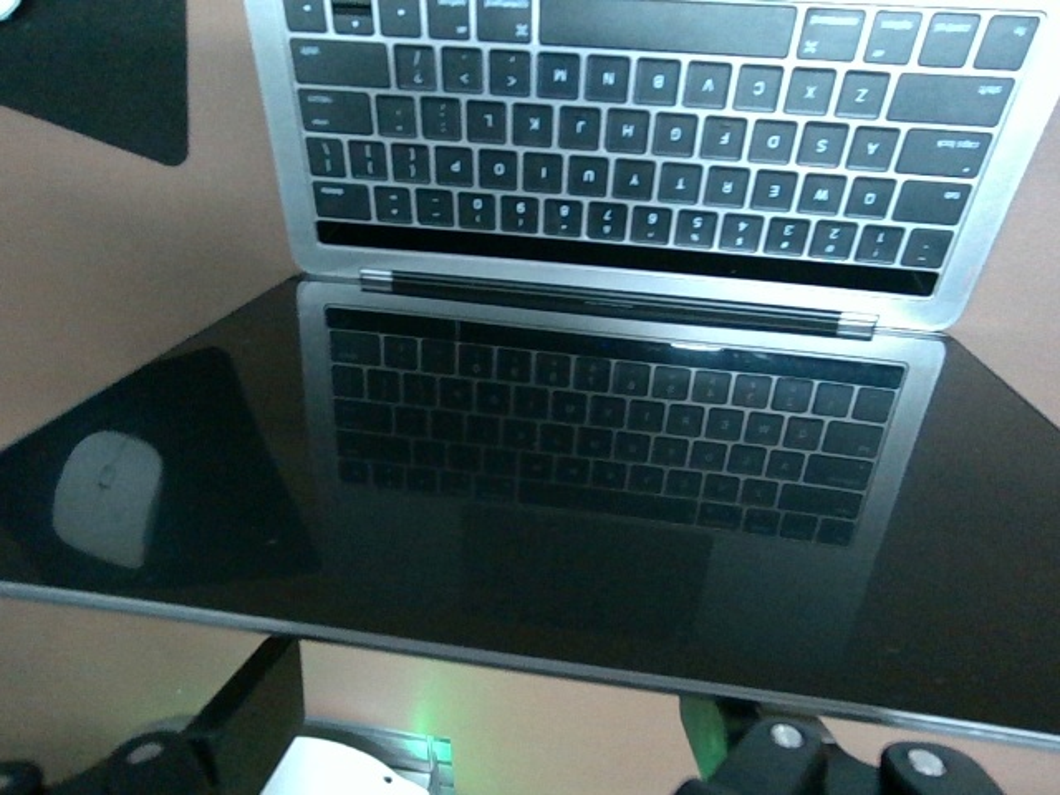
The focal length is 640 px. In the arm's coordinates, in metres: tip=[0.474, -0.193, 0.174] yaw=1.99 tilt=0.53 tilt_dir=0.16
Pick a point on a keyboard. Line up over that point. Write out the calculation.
Keyboard: at (613, 143)
Where the gripper would land: (565, 330)
Offset right in the image ≈ 0.018 m
Offset up in the image ≈ 0.085 m
Image right, in the arm's axes = (cos(yaw), sin(yaw)) = (cos(1.99), sin(1.99)) = (-0.407, 0.913)
Image up, in the arm's axes = (-sin(yaw), cos(yaw)) = (-0.913, -0.407)
Move = offset right × image right + offset up × image up = 0.018 × (-0.407, 0.913) + 0.085 × (-0.913, -0.407) = (-0.085, -0.018) m
Target = tip + move = (0.474, -0.193) + (-0.085, -0.018) = (0.389, -0.211) m
Length of the move = √((-0.085)² + (-0.018)²) = 0.087 m
Lined up to begin with (within 0.02 m)? 0.087 ≥ 0.02, so no
